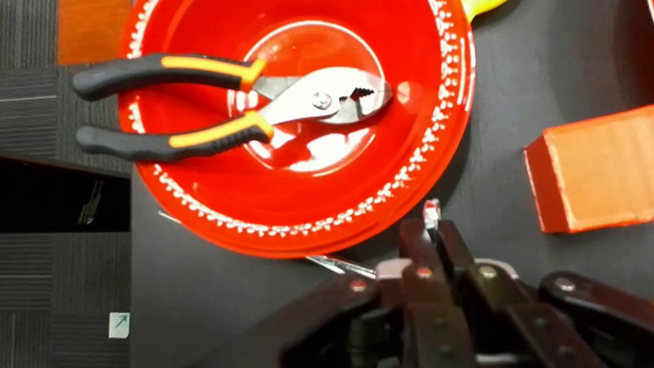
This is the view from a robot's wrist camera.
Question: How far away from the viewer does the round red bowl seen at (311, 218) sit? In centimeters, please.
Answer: 22.4 cm

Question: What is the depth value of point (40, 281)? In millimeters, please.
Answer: 1213 mm

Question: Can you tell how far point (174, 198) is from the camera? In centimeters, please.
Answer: 23.3 cm

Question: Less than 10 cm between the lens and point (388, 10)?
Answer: nope

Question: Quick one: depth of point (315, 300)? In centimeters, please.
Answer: 11.3 cm

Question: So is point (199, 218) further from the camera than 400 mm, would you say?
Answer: nope

